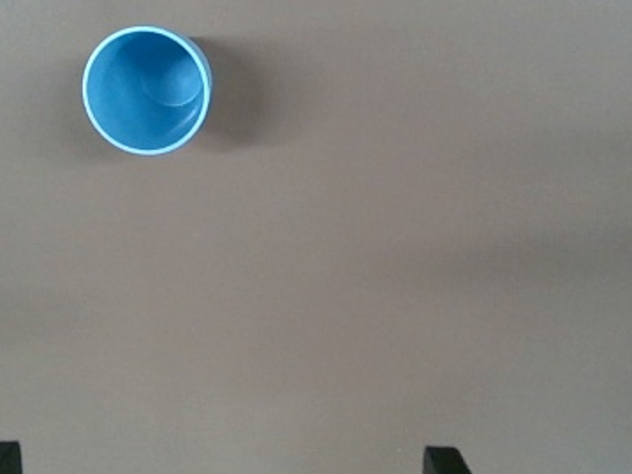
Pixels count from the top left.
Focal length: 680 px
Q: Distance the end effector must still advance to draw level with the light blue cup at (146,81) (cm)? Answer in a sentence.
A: The fingertips would draw level with the light blue cup at (146,81) after a forward move of 37 cm.
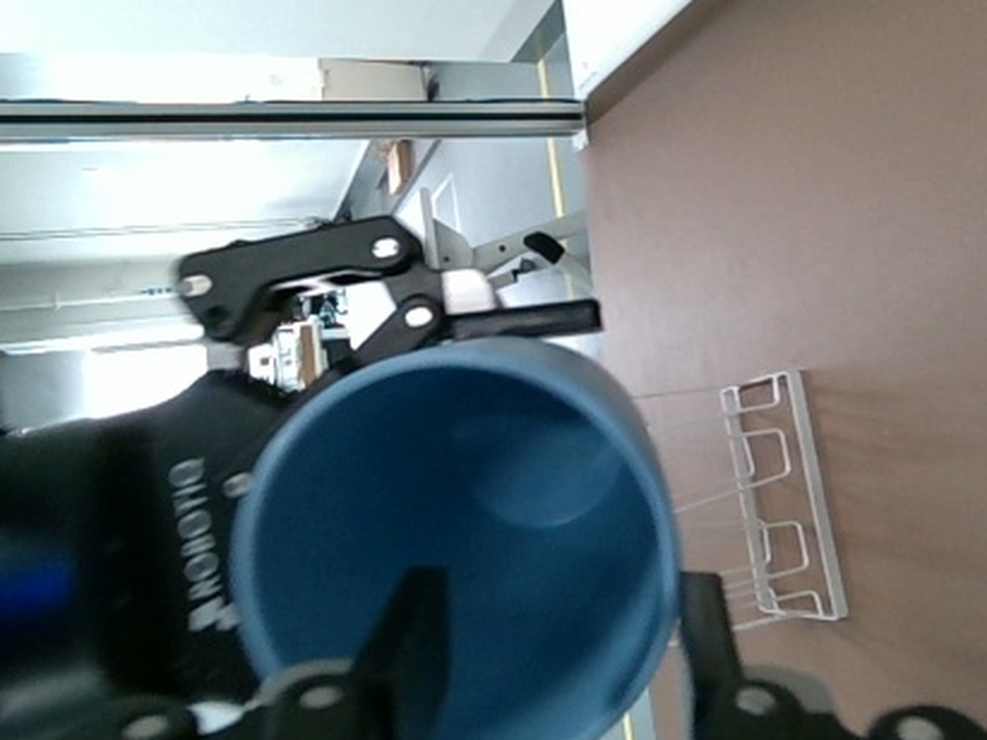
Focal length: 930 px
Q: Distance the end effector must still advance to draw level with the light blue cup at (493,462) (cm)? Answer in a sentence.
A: The fingertips would draw level with the light blue cup at (493,462) after a forward move of 5 cm.
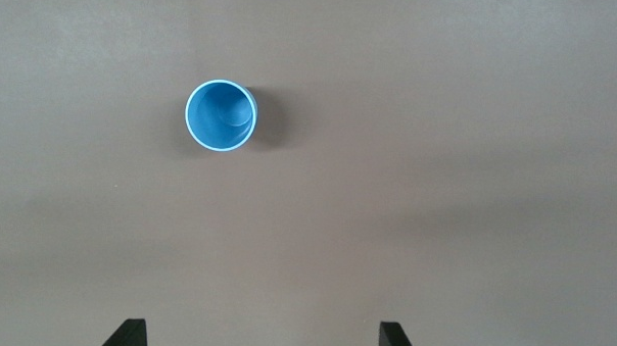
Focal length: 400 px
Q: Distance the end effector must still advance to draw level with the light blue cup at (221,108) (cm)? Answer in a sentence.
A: The fingertips would draw level with the light blue cup at (221,108) after a forward move of 39 cm.
